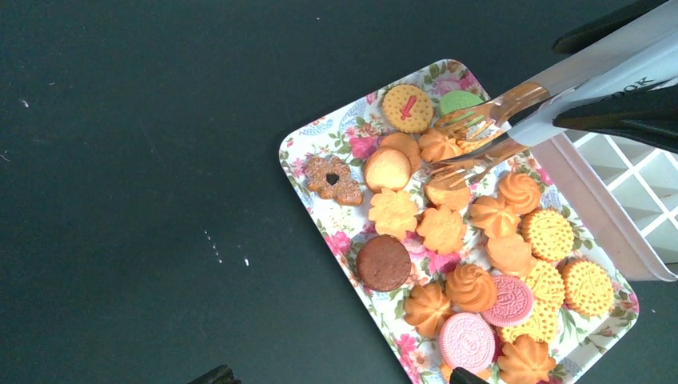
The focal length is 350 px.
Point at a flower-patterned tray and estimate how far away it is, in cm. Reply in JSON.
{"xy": [344, 134], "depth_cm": 32.2}
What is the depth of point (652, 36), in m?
0.145
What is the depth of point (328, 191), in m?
0.294
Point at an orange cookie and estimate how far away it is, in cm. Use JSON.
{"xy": [547, 228], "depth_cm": 31.5}
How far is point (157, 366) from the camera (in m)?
0.251
